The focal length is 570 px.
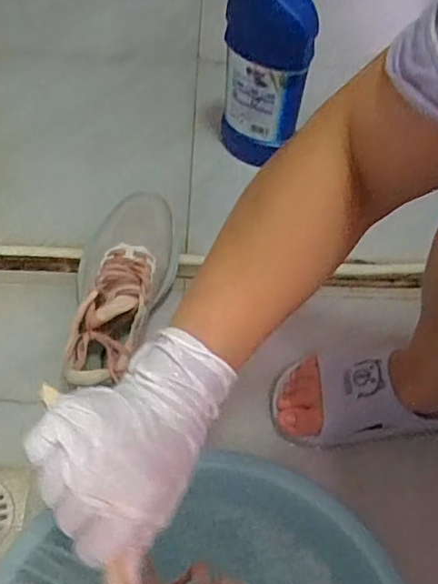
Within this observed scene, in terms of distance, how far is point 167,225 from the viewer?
2.056 ft

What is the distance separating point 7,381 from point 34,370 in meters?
0.032

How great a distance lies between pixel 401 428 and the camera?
588mm

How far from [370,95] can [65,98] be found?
558mm

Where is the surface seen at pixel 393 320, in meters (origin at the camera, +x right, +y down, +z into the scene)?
(0.212, 0.036, 0.698)

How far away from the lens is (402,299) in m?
0.696

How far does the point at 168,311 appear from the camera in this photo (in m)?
0.679

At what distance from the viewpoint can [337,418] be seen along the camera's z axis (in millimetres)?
570

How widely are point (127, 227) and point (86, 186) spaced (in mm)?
170

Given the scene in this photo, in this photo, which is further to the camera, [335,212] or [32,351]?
[32,351]

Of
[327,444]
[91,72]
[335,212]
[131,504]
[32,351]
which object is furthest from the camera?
[91,72]

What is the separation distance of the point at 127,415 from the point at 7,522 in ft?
1.022

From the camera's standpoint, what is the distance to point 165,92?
2.842ft

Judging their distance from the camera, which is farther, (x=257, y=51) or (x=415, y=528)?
(x=257, y=51)

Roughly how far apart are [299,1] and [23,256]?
402mm

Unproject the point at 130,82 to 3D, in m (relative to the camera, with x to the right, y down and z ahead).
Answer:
(-0.121, -0.282, 0.819)

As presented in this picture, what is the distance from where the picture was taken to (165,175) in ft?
2.644

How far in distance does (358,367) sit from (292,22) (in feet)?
1.201

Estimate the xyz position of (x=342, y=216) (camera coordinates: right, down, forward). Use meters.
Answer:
(0.079, -0.047, 0.376)

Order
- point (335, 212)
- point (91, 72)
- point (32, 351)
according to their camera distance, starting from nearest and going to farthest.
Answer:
point (335, 212)
point (32, 351)
point (91, 72)

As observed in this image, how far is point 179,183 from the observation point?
2.667 feet

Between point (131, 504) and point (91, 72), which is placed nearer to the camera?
point (131, 504)

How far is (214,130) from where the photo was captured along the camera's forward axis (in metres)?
0.818
